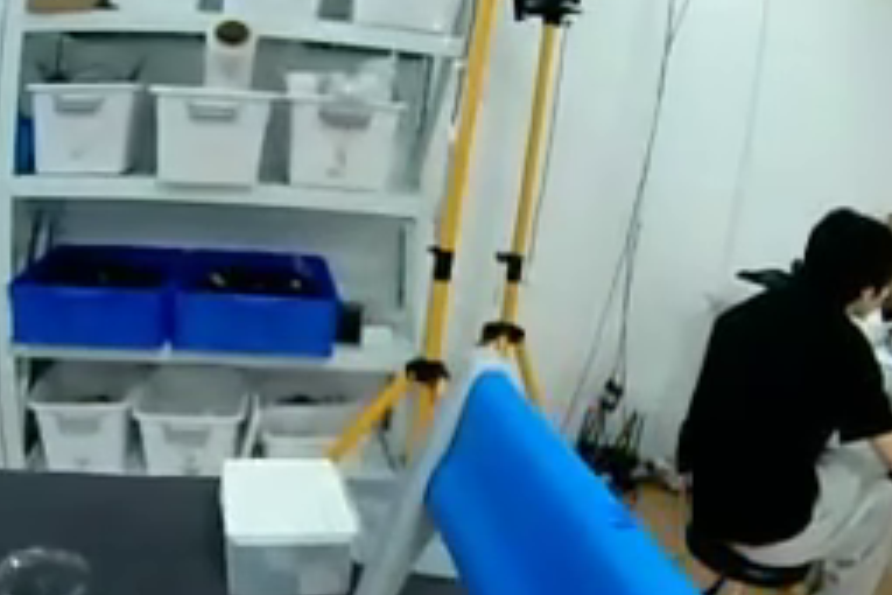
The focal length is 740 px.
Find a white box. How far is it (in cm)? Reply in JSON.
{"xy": [285, 509], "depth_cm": 58.6}
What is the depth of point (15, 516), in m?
0.621
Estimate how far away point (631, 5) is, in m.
2.244
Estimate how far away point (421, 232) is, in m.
2.292
